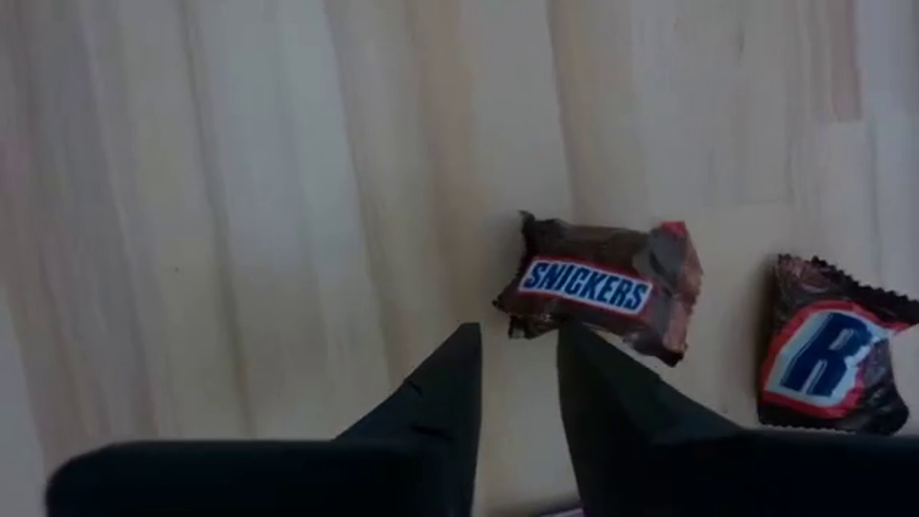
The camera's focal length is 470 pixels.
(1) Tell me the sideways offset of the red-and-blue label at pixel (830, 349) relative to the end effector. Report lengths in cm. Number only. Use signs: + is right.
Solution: 8.6
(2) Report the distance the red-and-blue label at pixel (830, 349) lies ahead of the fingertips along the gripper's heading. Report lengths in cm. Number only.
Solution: 1.1
